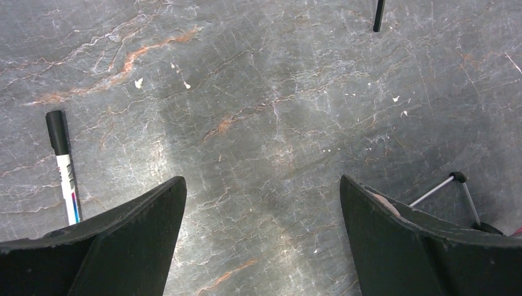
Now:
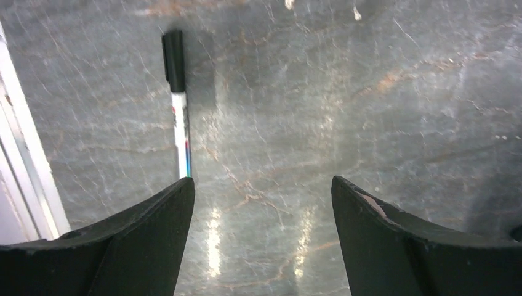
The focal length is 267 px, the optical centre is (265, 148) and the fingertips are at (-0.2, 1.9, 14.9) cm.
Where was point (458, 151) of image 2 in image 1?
[301, 166]
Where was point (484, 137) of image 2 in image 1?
[315, 152]
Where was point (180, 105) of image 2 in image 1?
[64, 164]
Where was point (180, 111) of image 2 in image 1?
[64, 168]
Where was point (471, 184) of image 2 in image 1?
[325, 192]
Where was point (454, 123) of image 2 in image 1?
[287, 145]
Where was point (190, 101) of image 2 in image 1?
[75, 161]
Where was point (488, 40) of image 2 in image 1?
[282, 89]
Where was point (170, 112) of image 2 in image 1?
[57, 172]
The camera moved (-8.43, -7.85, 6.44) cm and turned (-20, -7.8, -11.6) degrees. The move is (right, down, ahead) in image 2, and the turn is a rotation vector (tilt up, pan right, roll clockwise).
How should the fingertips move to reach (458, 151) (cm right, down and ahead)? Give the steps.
Same point in image 1: (301, 166)
Lens distortion: small
Corrected for the turn = (301, 166) rotated by (20, 7.8, 11.6) degrees = (346, 82)
Disparity in x = 346 - 458 = -112 px
Pixels from centre = 346 - 265 = 81 px
Depth = (focal length * move right - pixels from centre * move ahead) / disparity = (267 * (-8.43) - 81 * 6.44) / (-112) = (-2250.81 - 521.64) / (-112) = -2772.45 / (-112) = 24.8 cm
Right of the camera ~ 18.2 cm
Down from the camera ~ 0.2 cm
Offset = (right, down, depth) - fingertips = (18.2, 0.2, 24.8) - (-0.2, 1.9, 14.9) = (18.4, -1.7, 9.9) cm
Between the fingers? no
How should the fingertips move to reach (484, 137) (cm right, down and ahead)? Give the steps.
Same point in image 1: (315, 152)
Lens distortion: small
Corrected for the turn = (315, 152) rotated by (20, 7.8, 11.6) degrees = (366, 69)
Disparity in x = 366 - 484 = -118 px
Pixels from centre = 366 - 265 = 101 px
Depth = (focal length * move right - pixels from centre * move ahead) / disparity = (267 * (-8.43) - 101 * 6.44) / (-118) = (-2250.81 - 650.44) / (-118) = -2901.25 / (-118) = 24.6 cm
Right of the camera ~ 20.5 cm
Down from the camera ~ -1.1 cm
Offset = (right, down, depth) - fingertips = (20.5, -1.1, 24.6) - (-0.2, 1.9, 14.9) = (20.7, -3.0, 9.7) cm
Between the fingers? no
